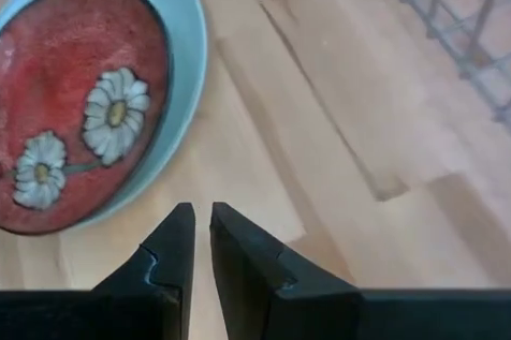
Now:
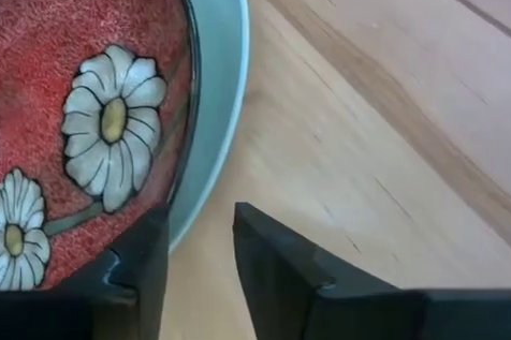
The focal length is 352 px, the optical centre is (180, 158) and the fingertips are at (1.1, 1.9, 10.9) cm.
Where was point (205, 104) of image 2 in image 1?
[171, 115]
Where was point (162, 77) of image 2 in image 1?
[150, 96]
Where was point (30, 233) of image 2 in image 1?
[53, 170]
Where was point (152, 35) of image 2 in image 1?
[148, 69]
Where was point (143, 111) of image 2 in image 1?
[135, 112]
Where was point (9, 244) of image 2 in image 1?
[37, 175]
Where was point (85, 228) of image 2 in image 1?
[89, 173]
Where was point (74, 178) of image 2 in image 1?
[86, 143]
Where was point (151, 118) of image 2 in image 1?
[139, 118]
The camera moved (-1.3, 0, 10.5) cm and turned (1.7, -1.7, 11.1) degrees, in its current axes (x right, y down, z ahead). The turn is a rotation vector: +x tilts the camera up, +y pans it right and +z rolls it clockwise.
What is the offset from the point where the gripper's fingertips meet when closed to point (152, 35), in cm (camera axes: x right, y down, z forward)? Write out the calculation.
Match in image 1: (148, 69)
Lens distortion: small
With the camera's turn undone = (148, 69) rotated by (-1.7, 1.7, -11.1) degrees = (143, 87)
Disparity in y = 87 - 35 = 52 px
Pixels from centre = 87 - 158 = -71 px
Depth = (focal length × move down - pixels from centre × move ahead) / disparity = (352 × 0 - (-71) × 10.5) / 52 = (0 - (-745.5)) / 52 = 745.5 / 52 = 14.3 cm
Right of the camera = (x - centre x) × depth / focal length = (152 - 180) × 14.3 / 352 = -1.1 cm
Down from the camera = (y - centre y) × depth / focal length = (35 - 158) × 14.3 / 352 = -5.0 cm
Offset = (right, down, depth) - fingertips = (-1.1, -5.0, 14.3) - (1.1, 1.9, 10.9) = (-2.2, -6.9, 3.4) cm
Is that point where the fingertips would close? no
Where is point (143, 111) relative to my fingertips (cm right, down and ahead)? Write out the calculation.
Match in image 1: (135, 112)
Lens distortion: small
With the camera's turn undone = (135, 112) rotated by (-1.7, 1.7, -11.1) degrees = (139, 131)
Disparity in y = 131 - 111 = 20 px
Pixels from centre = 131 - 158 = -27 px
Depth = (focal length × move down - pixels from centre × move ahead) / disparity = (352 × 0 - (-27) × 10.5) / 20 = (0 - (-283.5)) / 20 = 283.5 / 20 = 14.2 cm
Right of the camera = (x - centre x) × depth / focal length = (143 - 180) × 14.2 / 352 = -1.5 cm
Down from the camera = (y - centre y) × depth / focal length = (111 - 158) × 14.2 / 352 = -1.9 cm
Offset = (right, down, depth) - fingertips = (-1.5, -1.9, 14.2) - (1.1, 1.9, 10.9) = (-2.6, -3.8, 3.3) cm
Is that point where the fingertips would close? no
